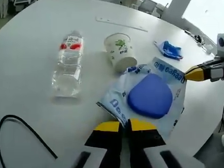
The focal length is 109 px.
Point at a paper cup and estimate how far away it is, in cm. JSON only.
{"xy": [121, 52], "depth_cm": 23.5}
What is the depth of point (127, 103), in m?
0.149
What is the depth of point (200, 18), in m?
1.942
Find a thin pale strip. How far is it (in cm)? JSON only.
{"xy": [122, 24], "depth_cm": 52.3}
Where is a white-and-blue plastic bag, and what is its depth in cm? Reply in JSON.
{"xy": [118, 93], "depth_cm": 14.4}
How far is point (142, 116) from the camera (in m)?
0.148
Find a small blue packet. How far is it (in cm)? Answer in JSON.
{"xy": [169, 48], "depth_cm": 46.2}
